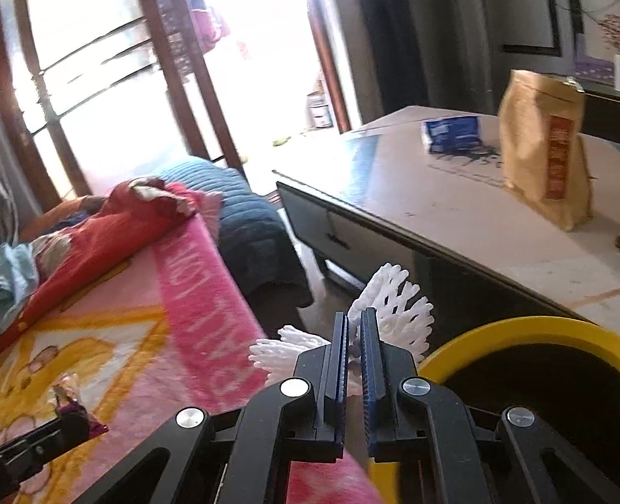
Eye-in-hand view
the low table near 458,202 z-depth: 60.6 centimeters
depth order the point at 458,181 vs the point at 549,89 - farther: The point at 458,181
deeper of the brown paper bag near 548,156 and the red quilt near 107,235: The red quilt
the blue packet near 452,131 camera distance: 78.9 centimeters
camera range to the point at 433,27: 157.6 centimeters
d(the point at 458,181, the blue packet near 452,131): 21.6 centimeters
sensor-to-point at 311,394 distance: 7.9 centimeters
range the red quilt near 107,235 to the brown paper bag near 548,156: 75.5 centimeters
